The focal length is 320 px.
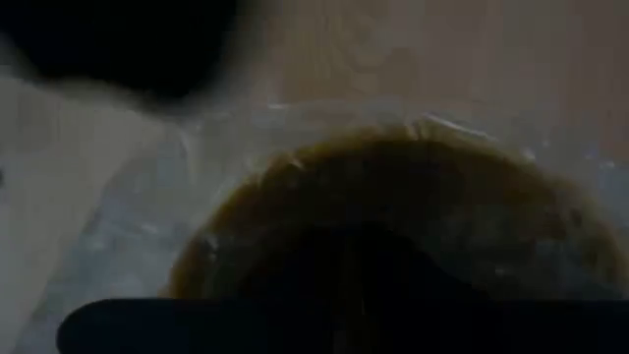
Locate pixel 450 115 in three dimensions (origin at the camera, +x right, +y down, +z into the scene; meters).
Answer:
(0.058, -0.027, 0.136)

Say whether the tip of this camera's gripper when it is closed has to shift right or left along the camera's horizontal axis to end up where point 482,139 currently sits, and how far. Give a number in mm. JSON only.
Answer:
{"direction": "right", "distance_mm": 60}

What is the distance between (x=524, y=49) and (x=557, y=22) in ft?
0.05

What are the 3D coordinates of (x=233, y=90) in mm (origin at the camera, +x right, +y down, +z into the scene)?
(-35, -37, 136)

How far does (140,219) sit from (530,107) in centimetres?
17.8

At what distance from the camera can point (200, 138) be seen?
13.9 centimetres

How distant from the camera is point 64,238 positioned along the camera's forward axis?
0.15 metres

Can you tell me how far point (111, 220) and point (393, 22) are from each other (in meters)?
0.15

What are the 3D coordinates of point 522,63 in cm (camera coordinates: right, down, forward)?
(8.7, -4.8, 13.2)

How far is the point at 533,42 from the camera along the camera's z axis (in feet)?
0.43

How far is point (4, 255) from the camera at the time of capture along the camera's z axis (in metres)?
0.15

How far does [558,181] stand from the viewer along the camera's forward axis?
0.13 m

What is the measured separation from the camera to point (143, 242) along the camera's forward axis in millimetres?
146

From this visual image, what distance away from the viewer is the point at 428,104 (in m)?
0.14

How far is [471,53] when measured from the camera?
5.19 inches

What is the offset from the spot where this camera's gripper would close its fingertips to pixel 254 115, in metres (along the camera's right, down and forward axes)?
(-0.037, -0.046, 0.028)

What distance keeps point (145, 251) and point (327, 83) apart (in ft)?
0.37

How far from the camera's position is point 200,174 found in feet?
0.46

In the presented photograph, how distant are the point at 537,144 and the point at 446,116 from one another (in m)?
0.04

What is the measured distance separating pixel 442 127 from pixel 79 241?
172 mm

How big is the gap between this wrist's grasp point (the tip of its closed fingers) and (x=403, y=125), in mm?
56

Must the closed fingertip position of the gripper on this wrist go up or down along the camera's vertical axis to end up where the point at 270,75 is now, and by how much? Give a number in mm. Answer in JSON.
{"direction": "up", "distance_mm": 62}
